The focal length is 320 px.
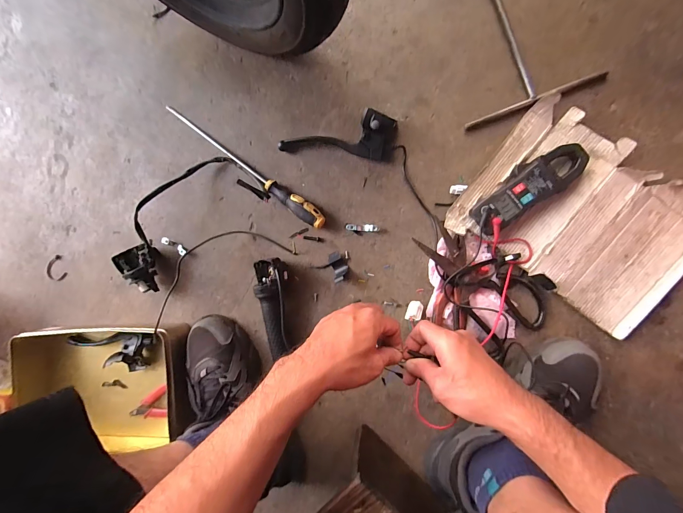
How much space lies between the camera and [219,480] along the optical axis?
0.239 meters

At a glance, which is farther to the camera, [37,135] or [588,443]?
[37,135]

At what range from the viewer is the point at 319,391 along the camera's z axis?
0.938 feet

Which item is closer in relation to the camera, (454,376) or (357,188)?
(454,376)

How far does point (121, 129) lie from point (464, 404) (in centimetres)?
68.8

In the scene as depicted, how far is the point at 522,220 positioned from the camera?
45.7 centimetres

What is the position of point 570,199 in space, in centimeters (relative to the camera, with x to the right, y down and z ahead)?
(32.4, -8.1, 44.9)

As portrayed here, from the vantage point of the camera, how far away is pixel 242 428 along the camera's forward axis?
0.852 feet

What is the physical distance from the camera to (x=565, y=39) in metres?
0.456

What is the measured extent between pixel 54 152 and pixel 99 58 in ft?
0.640

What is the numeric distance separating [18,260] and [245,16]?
0.633 m

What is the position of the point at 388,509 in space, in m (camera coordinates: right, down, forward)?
(0.060, 0.325, 0.407)

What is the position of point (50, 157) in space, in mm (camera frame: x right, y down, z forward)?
(-554, -189, 605)

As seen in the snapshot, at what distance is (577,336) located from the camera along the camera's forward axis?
18.21 inches

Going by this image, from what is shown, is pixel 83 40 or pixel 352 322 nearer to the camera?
pixel 352 322

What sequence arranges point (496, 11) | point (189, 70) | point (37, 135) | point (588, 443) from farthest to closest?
point (37, 135) > point (189, 70) > point (496, 11) > point (588, 443)

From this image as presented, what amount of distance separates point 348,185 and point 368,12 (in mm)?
272

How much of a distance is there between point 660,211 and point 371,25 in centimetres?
50.1

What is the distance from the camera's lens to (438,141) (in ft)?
1.580

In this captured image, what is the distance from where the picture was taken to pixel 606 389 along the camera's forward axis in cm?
45.9

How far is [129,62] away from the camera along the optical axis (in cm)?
57.0

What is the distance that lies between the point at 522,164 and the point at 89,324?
2.558 ft

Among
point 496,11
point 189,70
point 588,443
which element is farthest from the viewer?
point 189,70
